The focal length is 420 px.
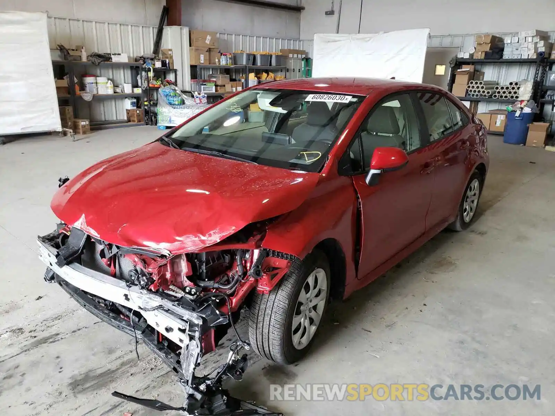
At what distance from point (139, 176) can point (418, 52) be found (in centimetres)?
927

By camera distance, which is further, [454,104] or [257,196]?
[454,104]

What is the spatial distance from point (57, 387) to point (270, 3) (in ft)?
43.3

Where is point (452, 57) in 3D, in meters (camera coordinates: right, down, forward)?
(4.43, -3.82, 10.68)

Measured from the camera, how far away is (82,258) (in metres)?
2.11

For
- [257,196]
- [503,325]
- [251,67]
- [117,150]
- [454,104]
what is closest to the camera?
[257,196]

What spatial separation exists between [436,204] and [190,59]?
8975 mm

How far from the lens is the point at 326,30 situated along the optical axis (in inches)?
542

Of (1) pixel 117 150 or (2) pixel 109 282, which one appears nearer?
(2) pixel 109 282

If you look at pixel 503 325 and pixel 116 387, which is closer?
pixel 116 387

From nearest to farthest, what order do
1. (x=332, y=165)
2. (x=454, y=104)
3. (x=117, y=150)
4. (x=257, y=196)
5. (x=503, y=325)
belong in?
(x=257, y=196), (x=332, y=165), (x=503, y=325), (x=454, y=104), (x=117, y=150)

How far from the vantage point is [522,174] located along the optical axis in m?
6.29

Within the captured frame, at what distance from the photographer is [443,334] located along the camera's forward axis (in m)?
2.50

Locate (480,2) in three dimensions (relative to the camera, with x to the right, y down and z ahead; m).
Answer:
(5.00, -5.04, 10.36)

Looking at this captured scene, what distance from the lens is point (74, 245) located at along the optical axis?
6.98 ft

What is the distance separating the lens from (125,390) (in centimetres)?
199

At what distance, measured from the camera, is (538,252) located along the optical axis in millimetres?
3650

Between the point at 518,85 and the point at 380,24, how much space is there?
15.0 ft

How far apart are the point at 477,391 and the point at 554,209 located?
3.56 metres

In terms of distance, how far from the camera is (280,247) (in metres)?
1.80

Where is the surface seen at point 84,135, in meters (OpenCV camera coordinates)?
(-3.92, -1.47, 8.57)

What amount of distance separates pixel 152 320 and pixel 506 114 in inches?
391

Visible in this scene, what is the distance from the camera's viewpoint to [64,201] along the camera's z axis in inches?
81.7
